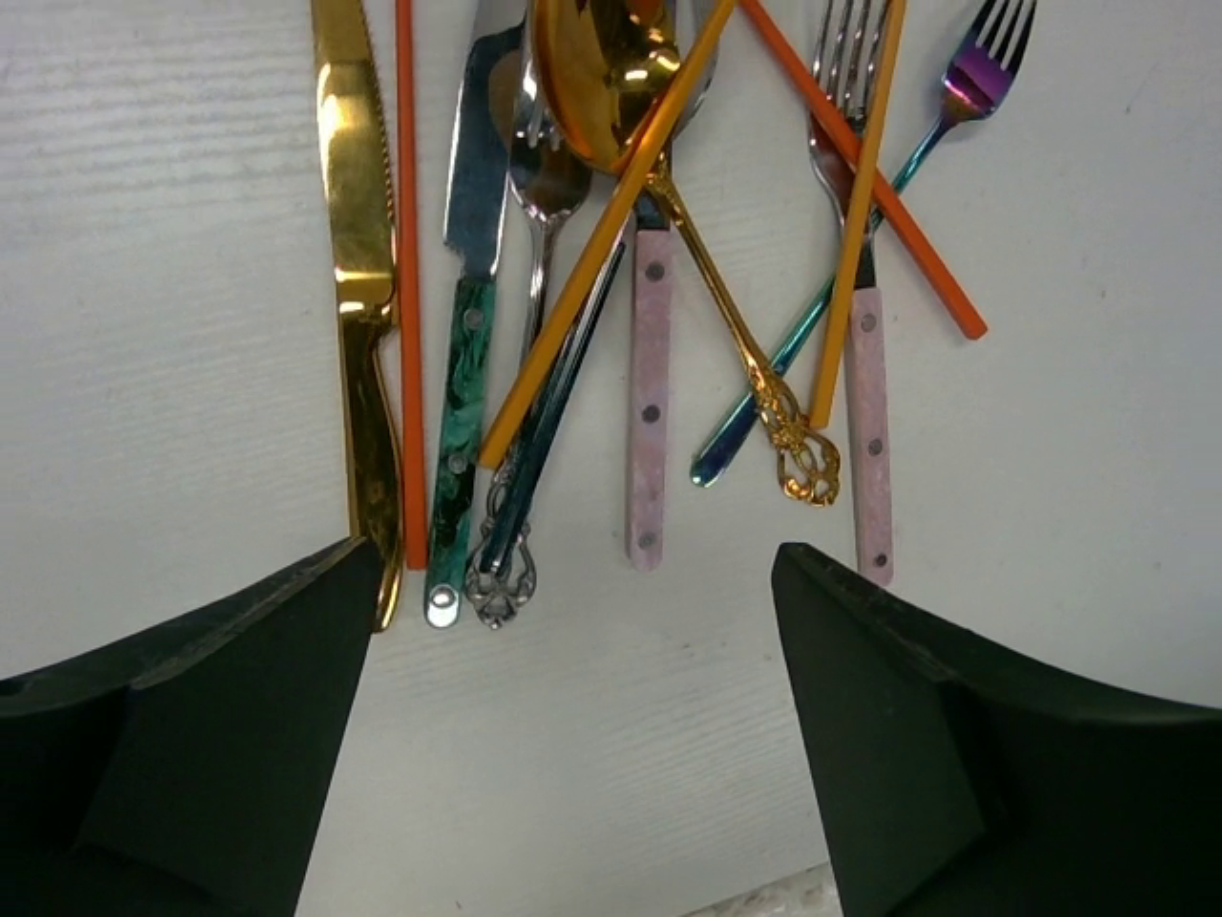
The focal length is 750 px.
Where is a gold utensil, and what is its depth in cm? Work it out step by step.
Location: (350, 104)
Edges: (339, 315), (396, 311)
Apparent size = sqrt((396 - 339)**2 + (315 - 311)**2) = 57 px
Real size ~ 1.7 cm
Distance from the camera = focal length * real size / apparent size = 750 * 1.7 / 57 = 22.4 cm
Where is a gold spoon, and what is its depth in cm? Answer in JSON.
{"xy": [604, 52], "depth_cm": 18.7}
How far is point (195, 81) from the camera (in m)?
0.207
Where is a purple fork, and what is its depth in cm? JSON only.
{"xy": [982, 71], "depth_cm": 24.8}
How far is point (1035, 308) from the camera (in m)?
0.290
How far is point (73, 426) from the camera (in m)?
0.217
